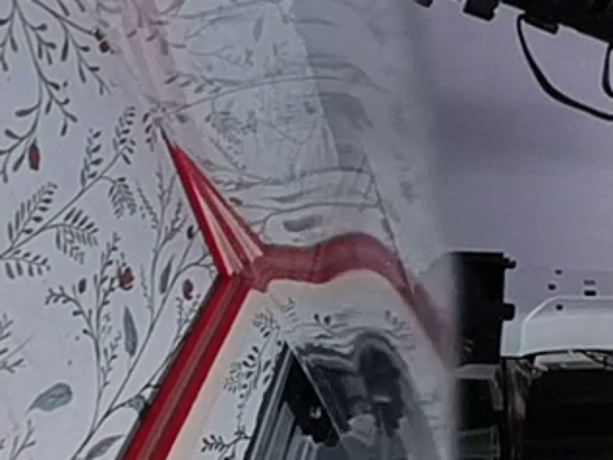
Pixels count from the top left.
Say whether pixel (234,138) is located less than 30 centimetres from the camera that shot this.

no

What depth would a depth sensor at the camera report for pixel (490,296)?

47.5 centimetres

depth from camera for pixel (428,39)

58.7 centimetres

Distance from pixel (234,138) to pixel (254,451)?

20.4 centimetres

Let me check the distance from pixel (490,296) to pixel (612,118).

25.6 centimetres

